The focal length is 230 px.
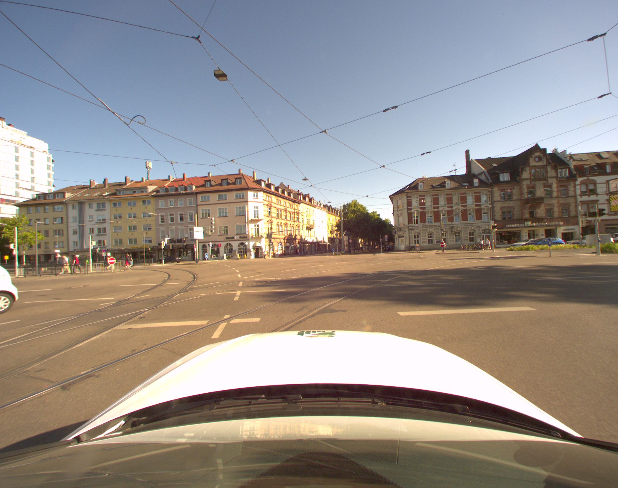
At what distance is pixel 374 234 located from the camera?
79.9 m

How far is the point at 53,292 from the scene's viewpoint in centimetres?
1021

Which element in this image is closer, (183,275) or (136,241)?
(183,275)

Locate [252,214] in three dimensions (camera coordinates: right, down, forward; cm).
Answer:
(-1262, -573, 4779)

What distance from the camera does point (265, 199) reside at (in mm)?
50323

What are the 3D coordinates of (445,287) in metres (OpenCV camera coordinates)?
(4.32, 1.44, 7.53)

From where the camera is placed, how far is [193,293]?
8287mm

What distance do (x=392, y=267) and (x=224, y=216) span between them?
138ft

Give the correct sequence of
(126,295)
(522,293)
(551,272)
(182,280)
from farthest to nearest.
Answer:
1. (182,280)
2. (551,272)
3. (126,295)
4. (522,293)

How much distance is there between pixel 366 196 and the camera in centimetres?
1872

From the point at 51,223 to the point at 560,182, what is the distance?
105 metres

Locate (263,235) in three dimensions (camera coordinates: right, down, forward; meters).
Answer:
(-10.57, -1.47, 48.70)

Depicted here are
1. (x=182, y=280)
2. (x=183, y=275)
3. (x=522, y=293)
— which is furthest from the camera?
(x=183, y=275)

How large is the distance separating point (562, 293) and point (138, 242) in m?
62.8

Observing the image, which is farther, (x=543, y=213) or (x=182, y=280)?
(x=543, y=213)

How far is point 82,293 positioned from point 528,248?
36.4 meters

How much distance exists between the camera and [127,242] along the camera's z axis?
50.6 meters

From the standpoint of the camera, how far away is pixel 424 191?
1713 inches

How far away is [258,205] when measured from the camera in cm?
4856

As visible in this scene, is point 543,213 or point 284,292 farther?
point 543,213

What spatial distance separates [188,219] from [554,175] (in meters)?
70.3

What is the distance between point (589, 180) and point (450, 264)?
165ft

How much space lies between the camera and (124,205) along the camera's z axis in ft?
167
